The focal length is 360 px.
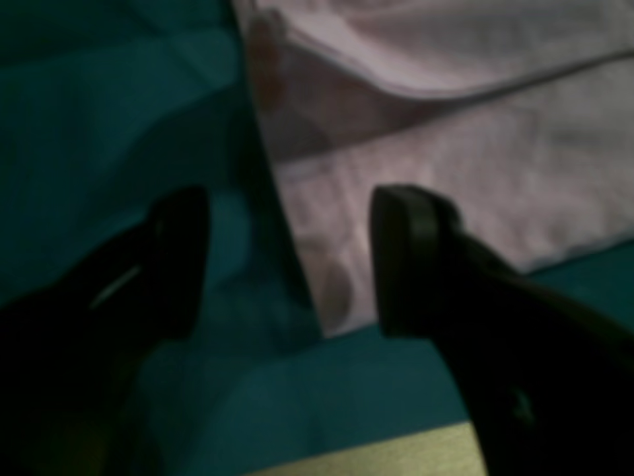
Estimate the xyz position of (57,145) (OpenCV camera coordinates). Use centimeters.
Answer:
(-9.7, -3.4, 12.9)

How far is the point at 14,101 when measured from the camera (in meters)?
0.127

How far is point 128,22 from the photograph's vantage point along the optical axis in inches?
5.07

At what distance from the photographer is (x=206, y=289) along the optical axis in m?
0.141

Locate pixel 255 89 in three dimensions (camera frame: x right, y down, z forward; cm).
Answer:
(-2.3, -5.4, 13.1)

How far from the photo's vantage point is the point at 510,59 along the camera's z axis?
5.44 inches

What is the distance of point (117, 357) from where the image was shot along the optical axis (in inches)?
2.75

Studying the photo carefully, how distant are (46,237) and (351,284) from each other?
0.384ft

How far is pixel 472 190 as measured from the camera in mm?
143

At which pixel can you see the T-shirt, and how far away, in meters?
[498, 165], 0.143 meters

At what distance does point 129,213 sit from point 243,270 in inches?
1.90

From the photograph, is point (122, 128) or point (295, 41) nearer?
point (295, 41)

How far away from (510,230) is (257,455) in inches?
5.47

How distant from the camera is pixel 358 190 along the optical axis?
138mm

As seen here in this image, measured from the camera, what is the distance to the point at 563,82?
142 mm

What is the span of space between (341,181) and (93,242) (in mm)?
98
